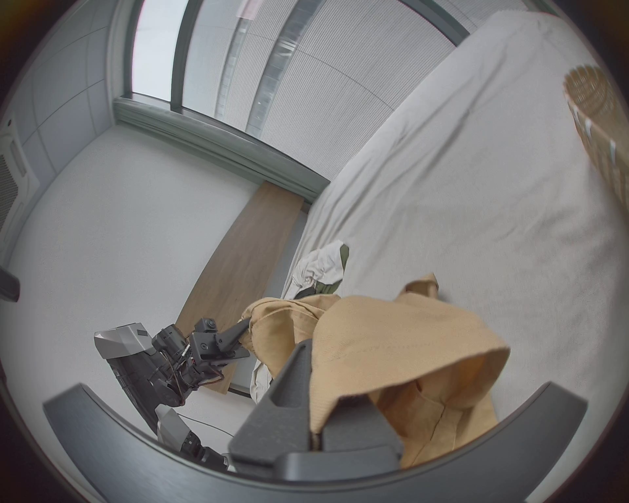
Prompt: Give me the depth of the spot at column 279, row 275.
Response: 1118mm

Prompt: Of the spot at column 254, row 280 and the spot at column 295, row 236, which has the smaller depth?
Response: the spot at column 254, row 280

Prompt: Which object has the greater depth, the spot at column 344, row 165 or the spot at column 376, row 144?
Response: the spot at column 344, row 165

